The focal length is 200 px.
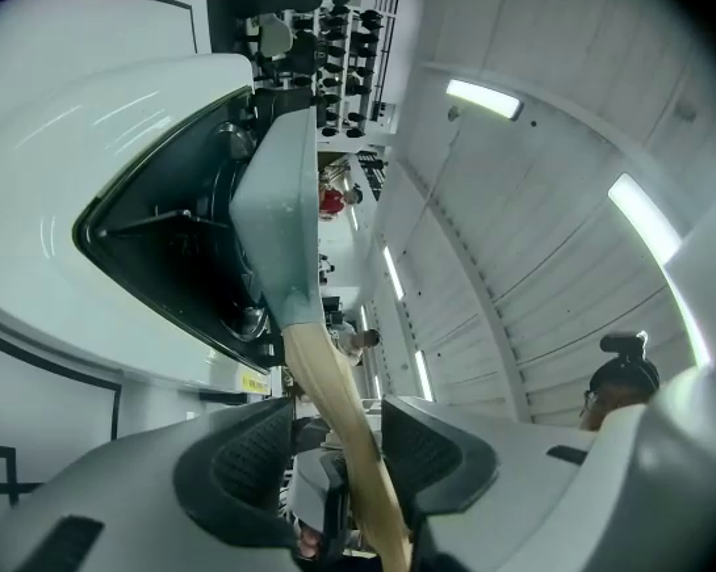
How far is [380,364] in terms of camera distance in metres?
3.859

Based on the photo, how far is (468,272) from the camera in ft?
7.539

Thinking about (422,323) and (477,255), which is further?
(422,323)

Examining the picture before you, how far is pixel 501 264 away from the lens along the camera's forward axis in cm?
195.8

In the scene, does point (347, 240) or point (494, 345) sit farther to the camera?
point (347, 240)

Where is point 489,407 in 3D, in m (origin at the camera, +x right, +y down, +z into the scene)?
(1.557, 1.367, 1.864)

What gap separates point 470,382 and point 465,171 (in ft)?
9.006

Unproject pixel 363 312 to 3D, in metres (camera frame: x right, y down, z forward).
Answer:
(0.113, 0.559, 4.081)

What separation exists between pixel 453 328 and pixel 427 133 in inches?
129.36

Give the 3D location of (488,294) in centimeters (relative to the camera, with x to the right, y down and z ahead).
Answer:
(151.8, 8.3, 212.7)

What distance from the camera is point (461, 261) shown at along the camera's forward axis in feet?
7.819

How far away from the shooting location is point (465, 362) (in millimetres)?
2339

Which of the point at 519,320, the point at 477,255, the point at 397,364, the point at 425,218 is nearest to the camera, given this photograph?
the point at 519,320

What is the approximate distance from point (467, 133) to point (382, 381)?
14.383 feet

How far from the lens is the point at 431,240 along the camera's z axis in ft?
9.913

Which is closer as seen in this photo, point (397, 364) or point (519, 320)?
point (519, 320)

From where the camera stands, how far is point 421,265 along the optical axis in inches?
131.98

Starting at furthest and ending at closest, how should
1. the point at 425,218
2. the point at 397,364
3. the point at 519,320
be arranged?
the point at 397,364
the point at 425,218
the point at 519,320

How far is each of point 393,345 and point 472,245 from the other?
234.0cm

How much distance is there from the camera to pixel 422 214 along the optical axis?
3.200m

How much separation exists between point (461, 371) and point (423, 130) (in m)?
4.024

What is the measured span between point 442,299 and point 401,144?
305.3 centimetres

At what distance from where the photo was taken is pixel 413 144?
3.482 m
